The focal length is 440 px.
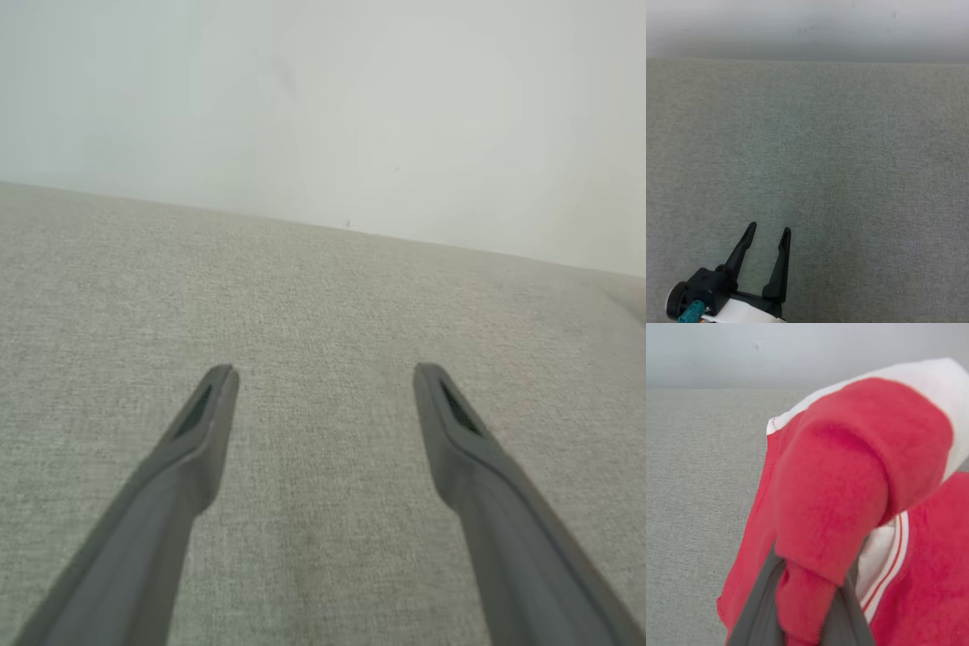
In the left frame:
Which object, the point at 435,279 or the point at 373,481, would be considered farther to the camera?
the point at 435,279

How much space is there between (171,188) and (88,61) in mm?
165

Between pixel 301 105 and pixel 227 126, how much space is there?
0.096 meters

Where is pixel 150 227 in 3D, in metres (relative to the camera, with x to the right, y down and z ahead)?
(-0.117, -0.064, 0.292)

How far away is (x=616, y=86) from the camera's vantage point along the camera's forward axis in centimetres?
59.8

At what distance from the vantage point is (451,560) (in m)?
0.153

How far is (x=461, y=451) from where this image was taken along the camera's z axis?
7.8 cm

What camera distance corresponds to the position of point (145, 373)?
0.592 ft

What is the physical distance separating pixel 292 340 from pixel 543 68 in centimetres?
57.4

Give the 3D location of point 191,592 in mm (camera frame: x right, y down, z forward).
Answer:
(-38, 77, 125)

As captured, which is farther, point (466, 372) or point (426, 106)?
point (426, 106)

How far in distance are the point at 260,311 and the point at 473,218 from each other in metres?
0.552

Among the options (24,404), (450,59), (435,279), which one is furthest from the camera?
(450,59)

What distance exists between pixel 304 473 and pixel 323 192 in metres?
0.511

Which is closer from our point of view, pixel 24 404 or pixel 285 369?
pixel 24 404

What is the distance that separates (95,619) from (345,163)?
23.71 inches

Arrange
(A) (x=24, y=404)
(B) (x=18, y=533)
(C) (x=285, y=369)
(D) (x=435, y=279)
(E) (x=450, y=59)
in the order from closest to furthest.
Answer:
(B) (x=18, y=533), (A) (x=24, y=404), (C) (x=285, y=369), (D) (x=435, y=279), (E) (x=450, y=59)

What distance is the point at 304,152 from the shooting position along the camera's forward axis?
57.5 centimetres

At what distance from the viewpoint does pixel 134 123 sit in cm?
51.4

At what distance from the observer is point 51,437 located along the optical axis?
0.149 meters

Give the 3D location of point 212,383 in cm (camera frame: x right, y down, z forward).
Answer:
(-2.4, 1.3, 9.5)

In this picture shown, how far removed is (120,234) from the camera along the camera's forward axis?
10.68 inches

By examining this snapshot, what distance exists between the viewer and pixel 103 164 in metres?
0.534
